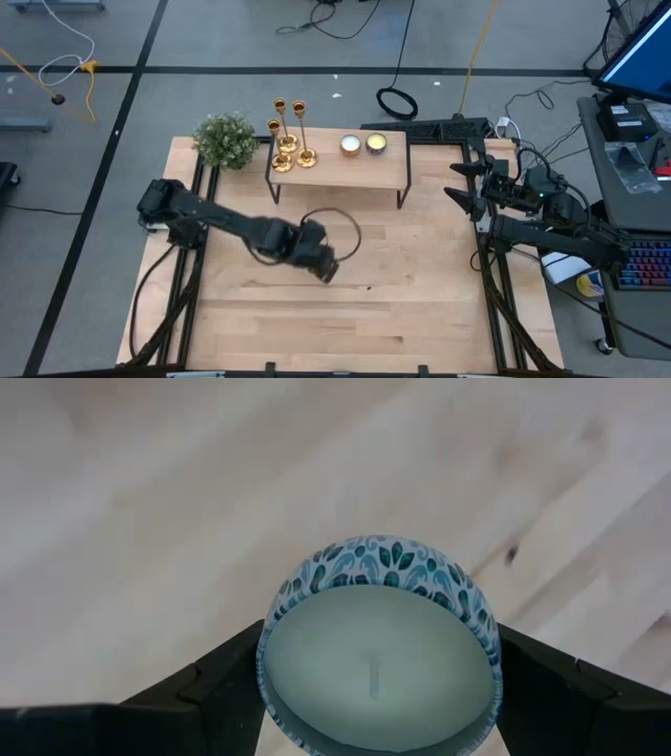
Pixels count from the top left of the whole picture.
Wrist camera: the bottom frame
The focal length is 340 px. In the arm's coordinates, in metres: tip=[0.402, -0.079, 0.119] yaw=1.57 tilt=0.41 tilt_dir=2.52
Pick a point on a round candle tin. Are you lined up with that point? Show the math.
Round candle tin: pixel (380, 644)
Spot straight below the gripper: (369, 629)
Gap right in the picture ≈ -0.005 m (measured parallel to the ground, though from here the point appears right of the landing spot)
Gap up in the picture ≈ 0.001 m
Picture right, in the arm's axes = (cos(yaw), sin(yaw)) = (cos(1.57), sin(1.57)) = (0.001, 1.000)
Picture up, in the arm's axes = (-sin(yaw), cos(yaw)) = (-1.000, 0.001)
Move = gap right × picture right + gap up × picture up = -0.005 × (0.001, 1.000) + 0.001 × (-1.000, 0.001) = (-0.001, -0.005) m
Goal = tip + move = (0.402, -0.079) + (-0.001, -0.005) = (0.401, -0.084) m
Distance to move = √((-0.001)² + (-0.005)²) = 0.005 m
Lined up (within 0.02 m)? 0.005 < 0.02, so yes
